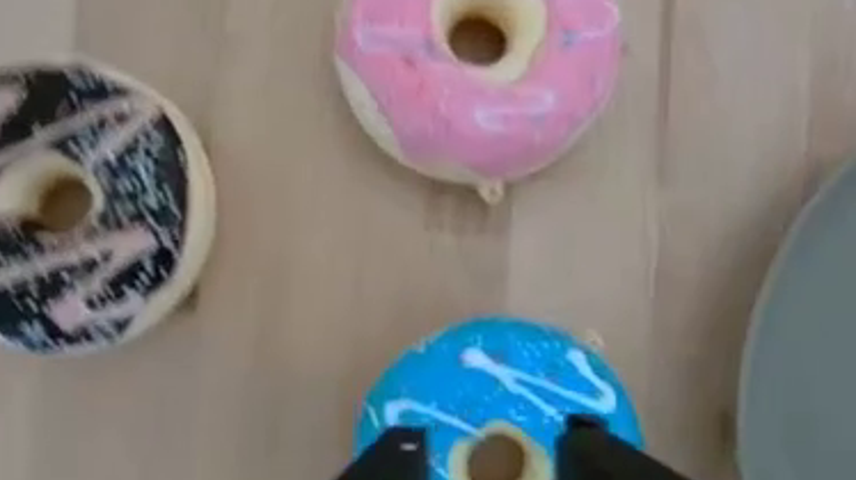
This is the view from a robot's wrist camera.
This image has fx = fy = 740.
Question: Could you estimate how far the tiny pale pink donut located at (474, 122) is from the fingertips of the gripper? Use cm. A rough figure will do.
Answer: 12cm

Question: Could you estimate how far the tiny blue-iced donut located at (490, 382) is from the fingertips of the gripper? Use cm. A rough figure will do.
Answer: 10cm

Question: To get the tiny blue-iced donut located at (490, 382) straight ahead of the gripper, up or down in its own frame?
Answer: down

